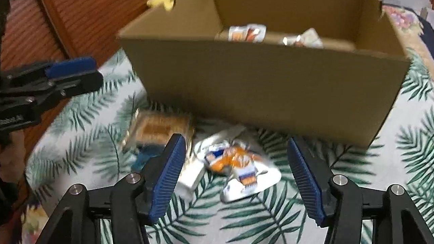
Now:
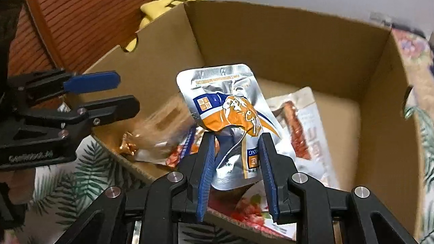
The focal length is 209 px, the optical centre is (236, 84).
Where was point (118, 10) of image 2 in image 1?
[126, 6]
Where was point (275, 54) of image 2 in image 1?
[282, 9]
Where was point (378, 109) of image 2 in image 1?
[366, 33]
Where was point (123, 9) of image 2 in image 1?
[132, 4]
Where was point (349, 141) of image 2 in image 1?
hidden
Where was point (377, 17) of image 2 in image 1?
out of view
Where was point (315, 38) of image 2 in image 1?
out of view
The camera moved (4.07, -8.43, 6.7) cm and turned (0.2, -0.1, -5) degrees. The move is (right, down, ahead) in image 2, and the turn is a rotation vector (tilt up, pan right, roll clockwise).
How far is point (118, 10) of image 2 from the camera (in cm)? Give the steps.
In image 1: (126, 6)
Lens distortion: too large to triangulate
Estimated depth ≈ 78.6 cm
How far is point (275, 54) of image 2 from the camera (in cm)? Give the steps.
In image 1: (282, 9)
Lens distortion: too large to triangulate
Estimated depth ≈ 29.0 cm
